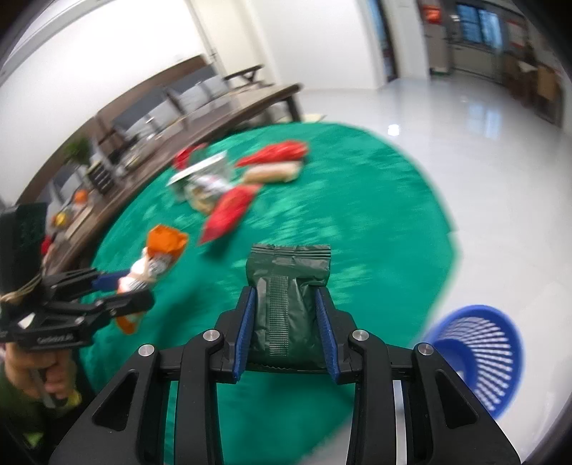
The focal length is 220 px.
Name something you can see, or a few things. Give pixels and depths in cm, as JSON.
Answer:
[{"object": "tan packet", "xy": [275, 172], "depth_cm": 30.6}, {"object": "long wooden table", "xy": [214, 118], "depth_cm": 71.6}, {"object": "red bag", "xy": [228, 215], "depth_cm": 25.8}, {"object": "dark green pouch", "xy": [286, 293], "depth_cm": 11.4}, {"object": "white carton", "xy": [200, 168], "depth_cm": 34.7}]

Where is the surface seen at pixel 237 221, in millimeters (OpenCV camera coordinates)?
(-58, -20, 274)

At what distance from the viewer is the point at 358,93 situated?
194.2 cm

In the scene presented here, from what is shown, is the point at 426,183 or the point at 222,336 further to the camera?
the point at 426,183

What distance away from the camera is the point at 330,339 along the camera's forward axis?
0.246 feet

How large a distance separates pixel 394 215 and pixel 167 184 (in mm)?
486

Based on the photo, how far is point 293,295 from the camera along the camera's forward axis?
0.373 feet

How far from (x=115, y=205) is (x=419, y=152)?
139.7 centimetres

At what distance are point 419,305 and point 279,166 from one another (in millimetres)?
253

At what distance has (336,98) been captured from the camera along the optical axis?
194.1cm

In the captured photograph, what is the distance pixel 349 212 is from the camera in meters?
0.235

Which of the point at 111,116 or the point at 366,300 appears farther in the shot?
the point at 111,116

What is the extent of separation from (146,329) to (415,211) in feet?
1.096

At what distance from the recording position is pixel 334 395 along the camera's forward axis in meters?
0.118

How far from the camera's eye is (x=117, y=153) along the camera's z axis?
2.053 ft

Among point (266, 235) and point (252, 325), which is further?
point (266, 235)

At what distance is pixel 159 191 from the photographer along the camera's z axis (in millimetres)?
461

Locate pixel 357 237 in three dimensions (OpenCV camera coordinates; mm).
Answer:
(72, 0, 208)
